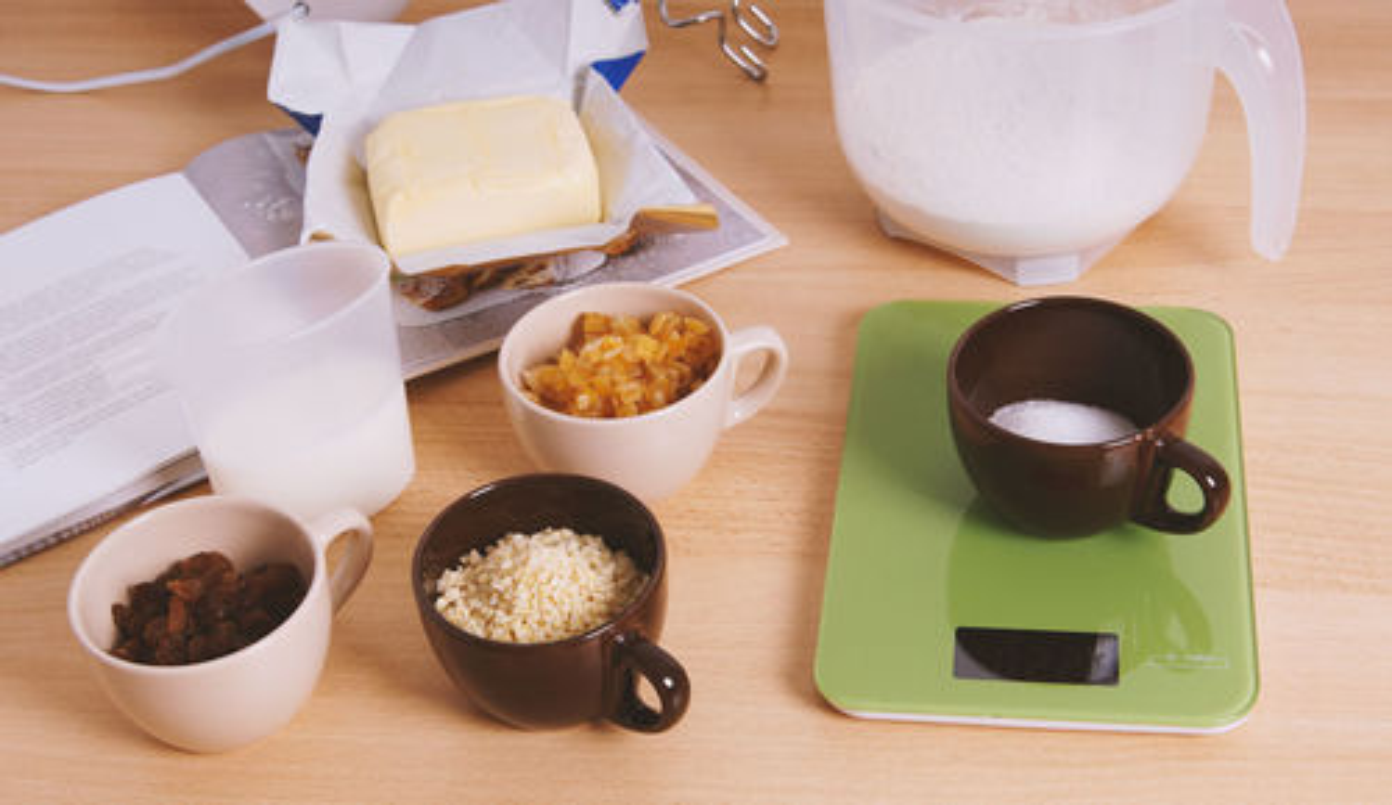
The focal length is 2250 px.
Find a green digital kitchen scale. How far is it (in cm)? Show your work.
Position in the image: (1011, 586)
Endpoints: (839, 486), (1256, 675)
Span in the image = sqrt((1256 - 839)^2 + (675 - 486)^2) = 458 px
Actual span: about 16.2 cm
Depth = focal length * actual span / span in the image = 2250 * 16.2 / 458 = 79.6 cm
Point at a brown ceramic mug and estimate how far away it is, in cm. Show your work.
Position in the image: (1092, 380)
Endpoints: (961, 335), (1220, 513)
Span in the image = sqrt((1220 - 961)^2 + (513 - 335)^2) = 314 px
Actual span: about 11.3 cm
Depth = focal length * actual span / span in the image = 2250 * 11.3 / 314 = 81.0 cm
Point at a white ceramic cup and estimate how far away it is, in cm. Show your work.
Position in the image: (235, 675)
Endpoints: (101, 683), (371, 533)
Span in the image = sqrt((371 - 101)^2 + (683 - 533)^2) = 309 px
Actual span: about 10.3 cm
Depth = focal length * actual span / span in the image = 2250 * 10.3 / 309 = 75.0 cm
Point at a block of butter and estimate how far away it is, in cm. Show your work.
Position in the image: (480, 171)
Endpoints: (368, 185), (594, 160)
Span in the image = sqrt((594 - 368)^2 + (185 - 160)^2) = 227 px
Actual span: about 9.7 cm
Depth = focal length * actual span / span in the image = 2250 * 9.7 / 227 = 96.1 cm
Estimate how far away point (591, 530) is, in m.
0.79
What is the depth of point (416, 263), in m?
0.94
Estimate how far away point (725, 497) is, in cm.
86.4
